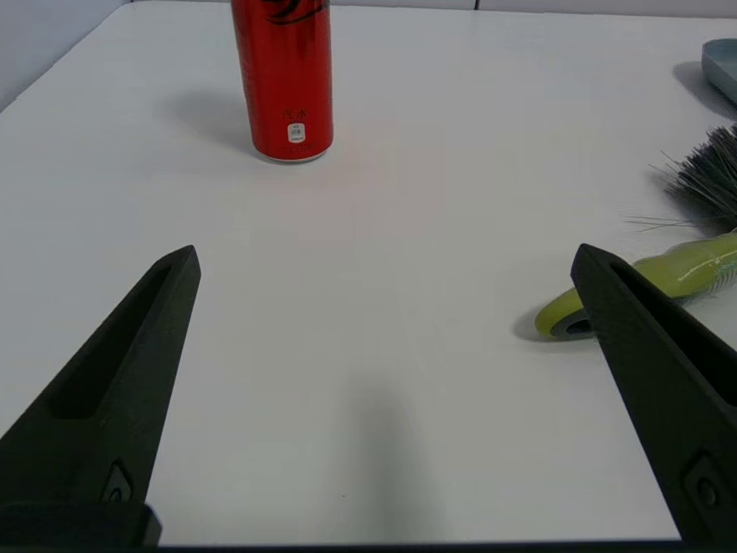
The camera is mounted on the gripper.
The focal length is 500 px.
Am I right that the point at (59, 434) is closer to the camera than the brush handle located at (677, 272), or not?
yes

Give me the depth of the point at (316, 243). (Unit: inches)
approximately 10.9 in

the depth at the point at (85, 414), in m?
approximately 0.077 m

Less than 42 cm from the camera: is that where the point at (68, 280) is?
yes

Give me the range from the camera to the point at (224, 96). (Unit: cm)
approximately 40.9 cm

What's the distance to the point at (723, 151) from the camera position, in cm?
approximately 29.4 cm

